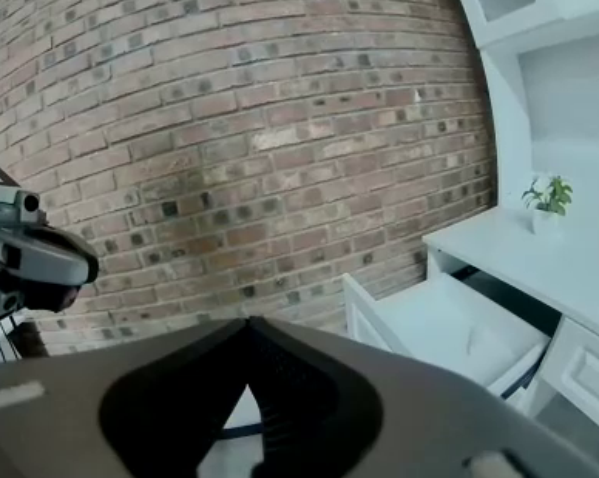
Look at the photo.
Ranking the drawer near x=437, y=324 and pixel x=357, y=215 by distance from the camera, which comes out farther? Pixel x=357, y=215
Is the separation between pixel x=272, y=16 and the camera under 80 cm? (Y/N) Y
Please report how much more distance separates the camera from pixel x=334, y=110 than from pixel x=93, y=256. Use cm. Roughly is fine. 43 cm
Please tell me the depth of pixel x=167, y=93 as seen from the camera. Use cm. Roughly is fine. 45 cm
How far is pixel x=357, y=215 located from the drawer near x=437, y=324, in cm? Roughly is fine. 37 cm
In this picture, how far from the camera is pixel x=341, y=125, in cm? Roughly is fine. 60 cm
How far is pixel x=93, y=256 to pixel x=272, y=16, in cm? Roughly is fine. 69 cm
